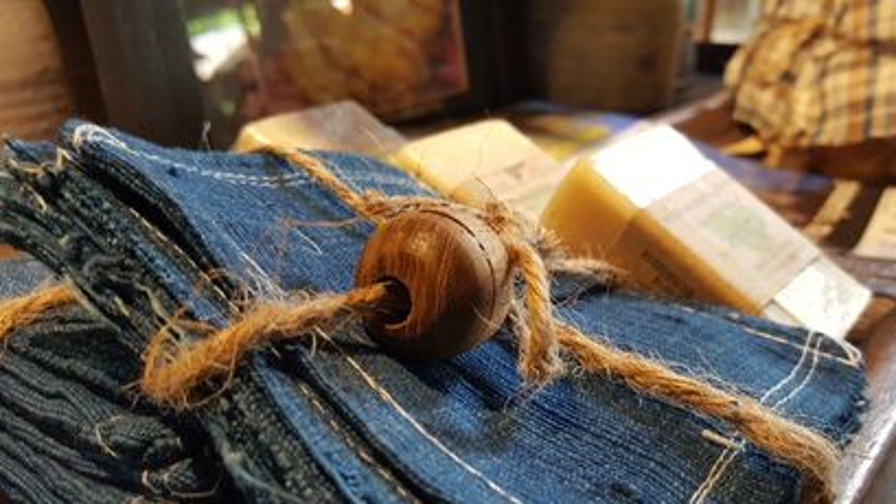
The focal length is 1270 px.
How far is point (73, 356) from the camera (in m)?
0.223
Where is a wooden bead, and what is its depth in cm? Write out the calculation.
Pixel: (439, 283)
Opposite edges: (417, 211), (456, 353)
Size in pixels = √((456 - 417)² + (353 - 211)²) = 147 px
Physical size ≈ 2.4 cm
Distance from the camera = focal length · physical size / size in pixels = 1270 · 2.4 / 147 = 20.7 cm
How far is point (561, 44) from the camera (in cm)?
51.7
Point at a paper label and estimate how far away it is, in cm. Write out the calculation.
Pixel: (734, 235)
Opposite edges: (671, 193), (796, 275)
Size in pixels = √((796 - 671)² + (275 - 193)²) = 149 px
Physical size ≈ 3.5 cm
Distance from the camera = focal length · physical size / size in pixels = 1270 · 3.5 / 149 = 29.8 cm
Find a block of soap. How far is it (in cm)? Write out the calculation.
Pixel: (699, 235)
Opposite edges: (568, 174), (862, 310)
Size in pixels = √((862 - 568)² + (310 - 174)²) = 324 px
Physical size ≈ 7.4 cm
Distance from the camera = focal length · physical size / size in pixels = 1270 · 7.4 / 324 = 29.0 cm
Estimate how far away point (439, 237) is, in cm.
20.7
